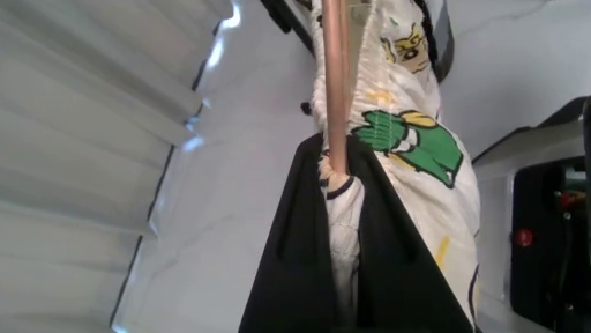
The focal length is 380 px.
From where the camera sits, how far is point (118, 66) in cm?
120.7

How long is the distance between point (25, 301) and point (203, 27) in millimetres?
1142

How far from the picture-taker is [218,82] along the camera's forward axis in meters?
1.642

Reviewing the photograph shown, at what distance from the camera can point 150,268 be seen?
1.476 metres

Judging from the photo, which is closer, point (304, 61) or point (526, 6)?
point (526, 6)

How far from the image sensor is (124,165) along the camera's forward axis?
53.20 inches

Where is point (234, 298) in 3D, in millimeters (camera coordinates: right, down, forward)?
(-198, 433, 1247)

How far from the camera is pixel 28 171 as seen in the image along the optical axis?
3.481ft

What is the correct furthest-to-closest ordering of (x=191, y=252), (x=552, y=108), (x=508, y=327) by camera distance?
(x=191, y=252), (x=552, y=108), (x=508, y=327)

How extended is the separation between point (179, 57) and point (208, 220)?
25.06 inches

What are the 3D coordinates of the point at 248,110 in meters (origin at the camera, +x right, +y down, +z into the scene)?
(-0.186, -0.226, 1.506)

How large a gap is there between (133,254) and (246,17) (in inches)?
44.02

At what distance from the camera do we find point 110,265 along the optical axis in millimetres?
1399

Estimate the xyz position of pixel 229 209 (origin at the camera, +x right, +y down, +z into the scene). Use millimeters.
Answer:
(-241, 157, 1386)

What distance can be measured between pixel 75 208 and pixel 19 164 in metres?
0.242

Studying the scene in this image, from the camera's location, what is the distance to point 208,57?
1640 millimetres

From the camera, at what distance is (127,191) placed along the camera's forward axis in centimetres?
139.1

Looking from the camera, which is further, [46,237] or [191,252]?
[191,252]

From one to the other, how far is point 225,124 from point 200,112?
16.8 centimetres

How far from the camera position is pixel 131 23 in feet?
3.971

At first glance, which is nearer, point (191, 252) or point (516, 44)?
point (516, 44)

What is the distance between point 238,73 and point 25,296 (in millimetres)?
1081

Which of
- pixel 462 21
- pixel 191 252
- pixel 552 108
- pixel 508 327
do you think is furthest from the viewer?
pixel 191 252
